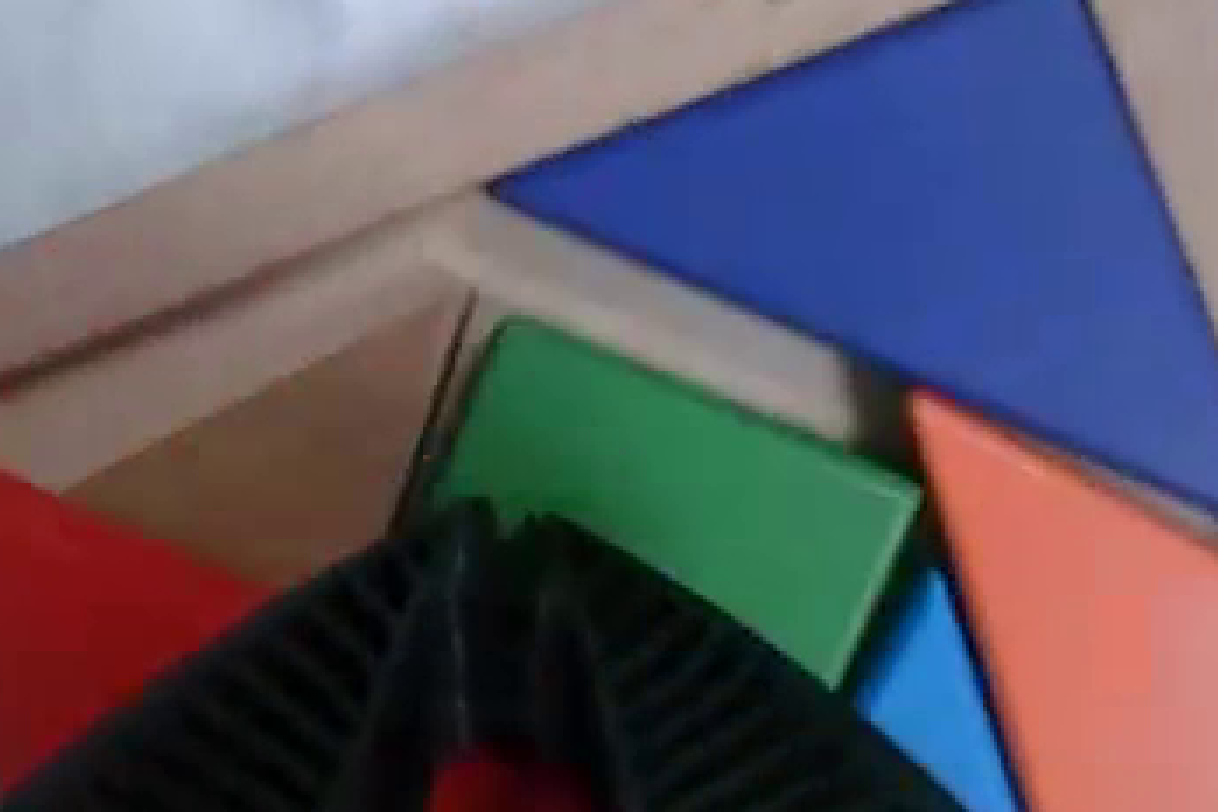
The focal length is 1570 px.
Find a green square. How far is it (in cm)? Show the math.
Location: (677, 474)
Opposite edges: (462, 406), (887, 587)
Size in the image = sqrt((887 - 462)^2 + (587 - 406)^2) = 462 px
Physical size ≈ 3.9 cm
Distance = focal length * physical size / size in the image = 1570 * 3.9 / 462 = 13.3 cm
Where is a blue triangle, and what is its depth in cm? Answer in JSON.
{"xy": [887, 194], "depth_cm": 12.9}
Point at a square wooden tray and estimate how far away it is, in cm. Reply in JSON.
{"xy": [747, 1], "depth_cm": 13.0}
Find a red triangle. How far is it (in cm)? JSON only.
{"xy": [29, 596], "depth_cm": 13.7}
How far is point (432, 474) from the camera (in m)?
0.14
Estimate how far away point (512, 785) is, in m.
0.13
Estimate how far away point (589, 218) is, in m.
0.13
